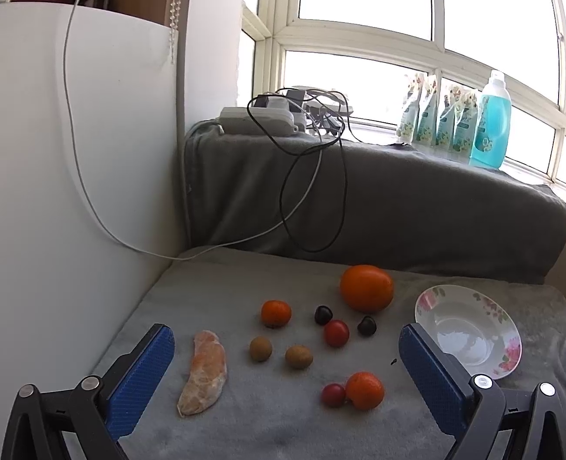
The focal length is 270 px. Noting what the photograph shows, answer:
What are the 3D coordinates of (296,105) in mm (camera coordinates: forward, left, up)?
(442, -22, 223)

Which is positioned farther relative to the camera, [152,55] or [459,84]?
[459,84]

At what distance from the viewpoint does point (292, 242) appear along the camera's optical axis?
45.9cm

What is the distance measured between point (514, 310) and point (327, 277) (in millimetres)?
355

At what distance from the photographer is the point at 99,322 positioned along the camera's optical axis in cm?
24.9

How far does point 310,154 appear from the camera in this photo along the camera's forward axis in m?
0.389

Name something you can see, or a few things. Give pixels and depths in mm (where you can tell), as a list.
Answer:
- peeled orange segment (204, 372): 227 mm
- grey blanket (293, 446): 178 mm
- white flowered plate (471, 330): 293 mm
- white panel (31, 175)

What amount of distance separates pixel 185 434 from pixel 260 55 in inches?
45.40

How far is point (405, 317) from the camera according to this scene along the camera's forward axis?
0.328 meters

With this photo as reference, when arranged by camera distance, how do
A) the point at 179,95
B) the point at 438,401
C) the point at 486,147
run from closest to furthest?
the point at 438,401 < the point at 179,95 < the point at 486,147

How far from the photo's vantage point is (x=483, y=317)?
30.1 centimetres

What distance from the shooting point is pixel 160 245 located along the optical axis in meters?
0.393

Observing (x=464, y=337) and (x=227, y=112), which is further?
(x=227, y=112)

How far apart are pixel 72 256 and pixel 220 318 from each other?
0.195 meters

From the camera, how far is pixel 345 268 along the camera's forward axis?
42.8 cm

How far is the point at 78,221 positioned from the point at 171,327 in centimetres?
16.9

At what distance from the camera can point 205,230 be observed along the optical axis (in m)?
0.469

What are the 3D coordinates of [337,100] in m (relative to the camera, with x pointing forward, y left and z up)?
(0.505, -0.112, 0.272)
